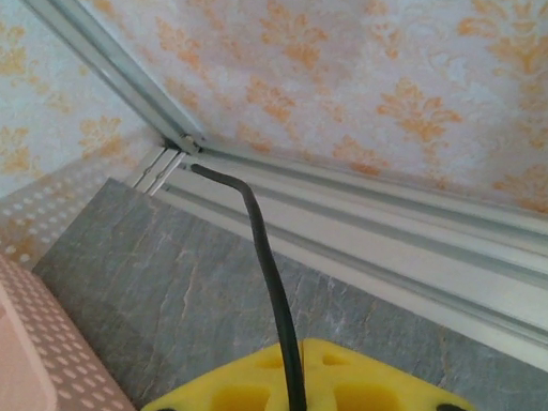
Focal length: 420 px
### Measure how far the spot at pixel 326,318 and the spot at pixel 436,203 are from each other. Answer in metres. A rough figure will do. Tell me briefly.
Just about 0.11 metres.

### Could you estimate how far the spot at pixel 436,203 is from the camera? Answer in metres. A rough figure will do. Answer in a sentence.
Its depth is about 0.28 metres.

### How far away does the spot at pixel 257,390 sit from the point where this was shot? Answer in metres. A rough figure will do. Answer in a sentence.
I'd say 0.07 metres.

